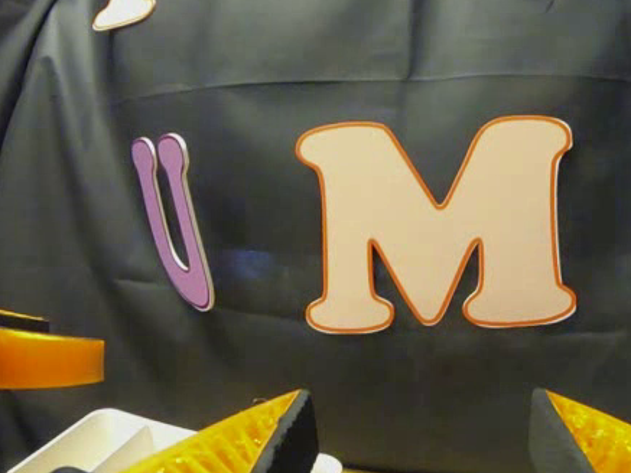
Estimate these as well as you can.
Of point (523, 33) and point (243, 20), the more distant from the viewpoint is point (243, 20).
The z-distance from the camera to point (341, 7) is 0.61 m.
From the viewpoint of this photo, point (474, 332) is 0.57 m away.
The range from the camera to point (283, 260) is 0.65 m.
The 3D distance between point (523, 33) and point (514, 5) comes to 0.06 m.
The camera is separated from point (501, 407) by 0.56 m.
